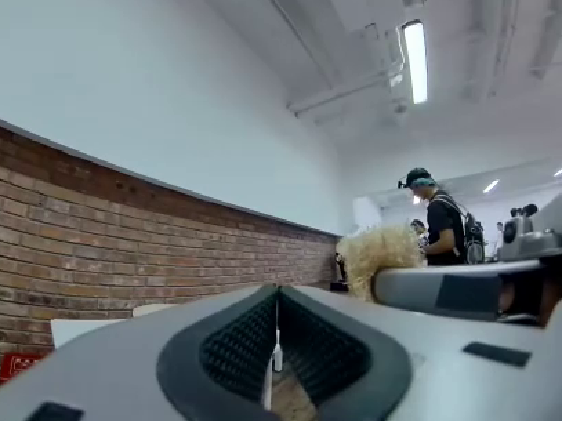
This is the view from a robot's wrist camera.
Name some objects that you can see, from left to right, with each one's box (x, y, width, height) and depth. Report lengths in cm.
- fluffy beige plush toy: [337, 225, 86, 76]; 12.2 cm
- fluorescent ceiling light: [403, 22, 25, 82]; 146.9 cm

